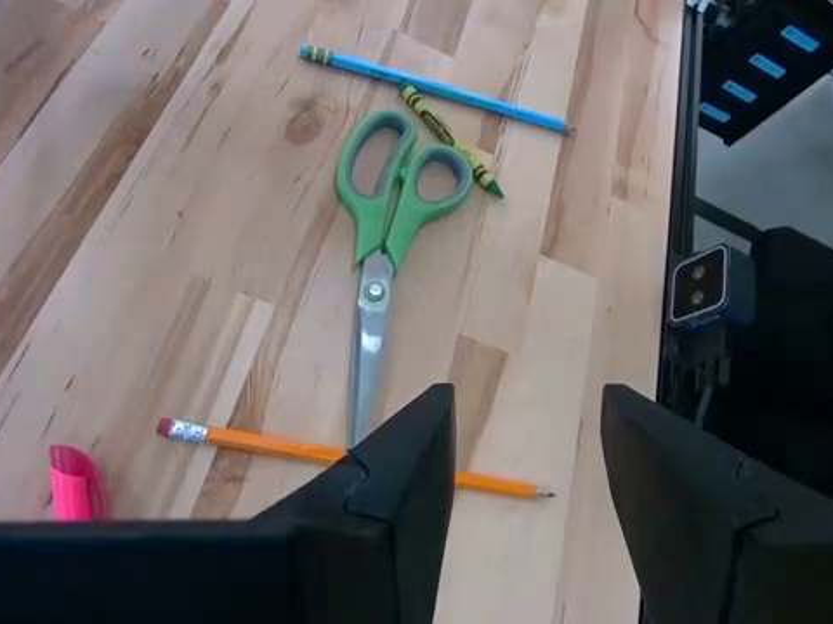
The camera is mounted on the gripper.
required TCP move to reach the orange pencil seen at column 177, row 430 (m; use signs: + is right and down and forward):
(-0.141, +0.072, +0.110)
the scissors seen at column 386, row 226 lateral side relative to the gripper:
left
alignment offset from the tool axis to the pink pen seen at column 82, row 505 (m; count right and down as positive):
(-0.165, +0.086)
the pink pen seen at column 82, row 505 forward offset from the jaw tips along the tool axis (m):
0.079
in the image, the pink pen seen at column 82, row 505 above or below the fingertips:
below
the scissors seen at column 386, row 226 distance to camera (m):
0.310
